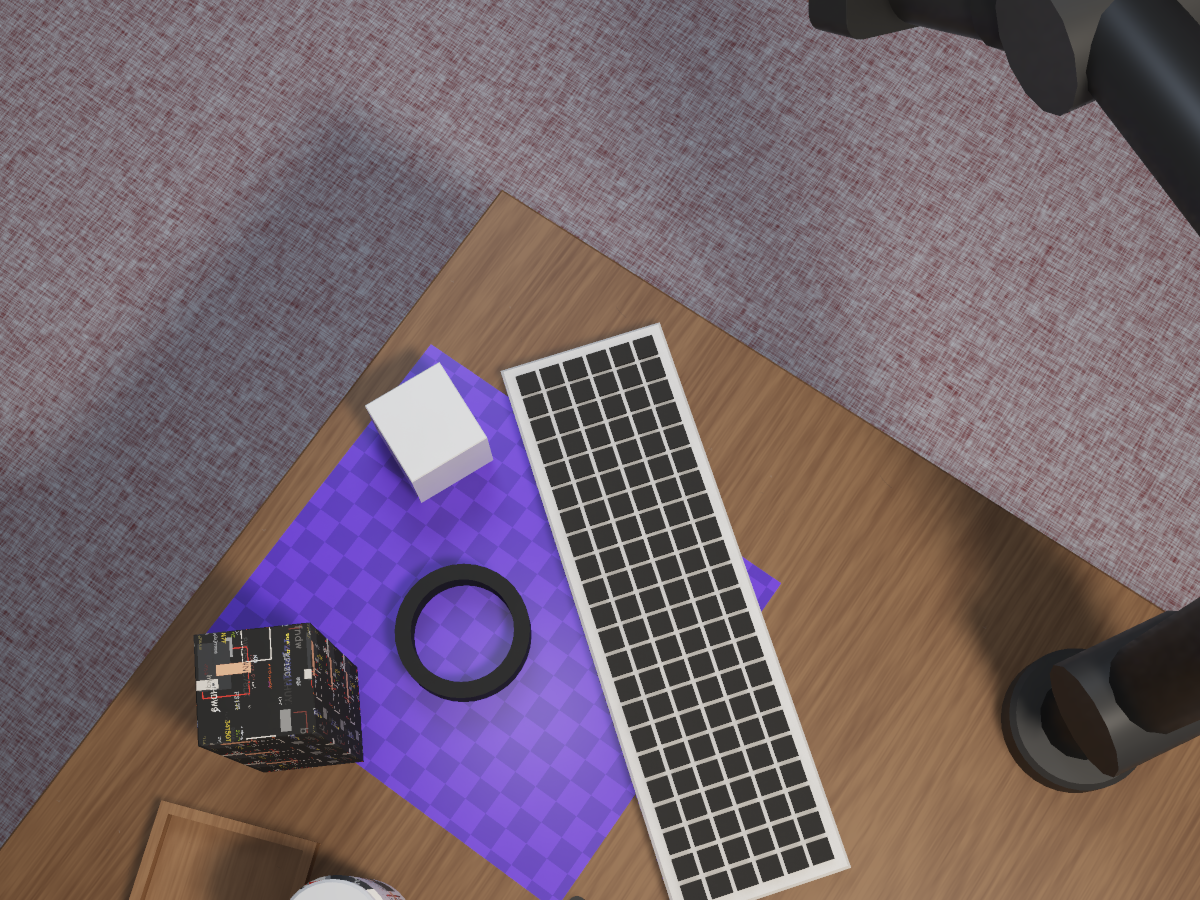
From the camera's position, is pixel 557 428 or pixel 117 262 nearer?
pixel 557 428

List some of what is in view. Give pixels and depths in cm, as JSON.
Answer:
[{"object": "box", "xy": [277, 698], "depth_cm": 102.7}]

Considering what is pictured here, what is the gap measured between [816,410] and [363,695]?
1.339ft

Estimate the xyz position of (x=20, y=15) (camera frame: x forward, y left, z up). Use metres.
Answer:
(2.084, 0.731, 0.548)

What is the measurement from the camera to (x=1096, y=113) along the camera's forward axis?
2032 millimetres

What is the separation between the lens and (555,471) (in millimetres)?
1254

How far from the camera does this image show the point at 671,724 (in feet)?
3.941

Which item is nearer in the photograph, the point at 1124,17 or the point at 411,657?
the point at 1124,17

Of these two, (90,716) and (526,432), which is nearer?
(526,432)

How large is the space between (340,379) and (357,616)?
2.452 ft

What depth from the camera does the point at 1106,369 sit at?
6.373 ft

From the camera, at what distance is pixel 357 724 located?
1.200 metres

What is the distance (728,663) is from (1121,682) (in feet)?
1.023

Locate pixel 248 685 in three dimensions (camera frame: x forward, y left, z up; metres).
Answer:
(1.029, 0.219, -0.147)

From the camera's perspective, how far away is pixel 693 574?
1.234m

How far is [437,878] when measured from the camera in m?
1.190

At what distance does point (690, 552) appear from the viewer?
1.235 m

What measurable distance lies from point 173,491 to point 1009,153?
108.1 centimetres
